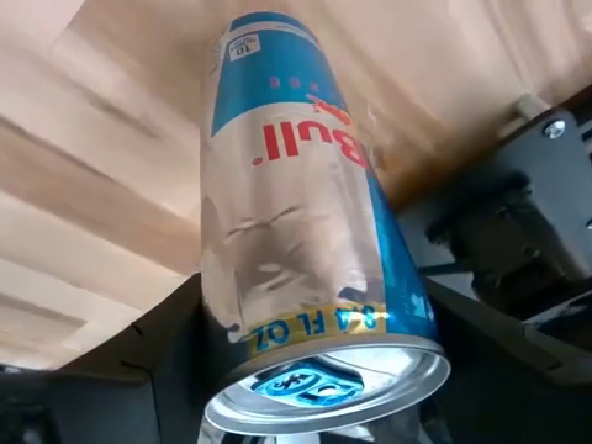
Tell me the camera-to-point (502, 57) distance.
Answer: 0.190 m
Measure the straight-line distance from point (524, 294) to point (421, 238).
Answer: 0.063 m
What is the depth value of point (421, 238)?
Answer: 0.242 m
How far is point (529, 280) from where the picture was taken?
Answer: 0.196 m
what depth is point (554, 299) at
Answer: 0.192 m
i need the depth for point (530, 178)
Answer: 0.216 m
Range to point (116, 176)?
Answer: 0.204 m
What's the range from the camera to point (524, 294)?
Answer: 0.198 m
